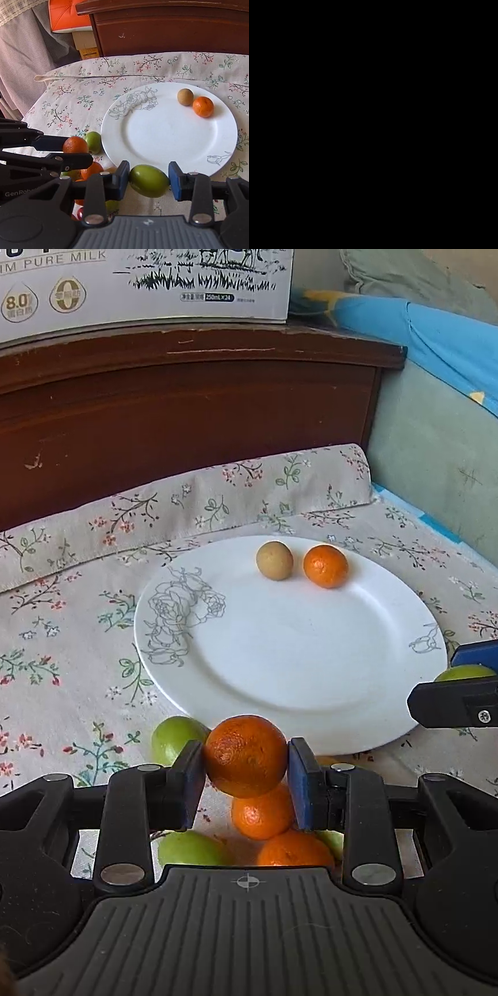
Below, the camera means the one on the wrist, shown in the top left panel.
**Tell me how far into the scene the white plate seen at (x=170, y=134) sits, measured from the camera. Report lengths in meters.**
About 0.268 meters.

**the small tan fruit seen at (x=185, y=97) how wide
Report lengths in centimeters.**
About 2.7 centimeters.

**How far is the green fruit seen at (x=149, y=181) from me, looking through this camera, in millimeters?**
About 127 millimeters.

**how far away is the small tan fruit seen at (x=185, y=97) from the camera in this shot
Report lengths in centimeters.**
About 29.3 centimeters.

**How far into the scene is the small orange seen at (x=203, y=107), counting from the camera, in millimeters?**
About 268 millimeters.

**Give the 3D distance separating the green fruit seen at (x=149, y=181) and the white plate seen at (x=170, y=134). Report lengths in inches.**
About 5.8 inches.

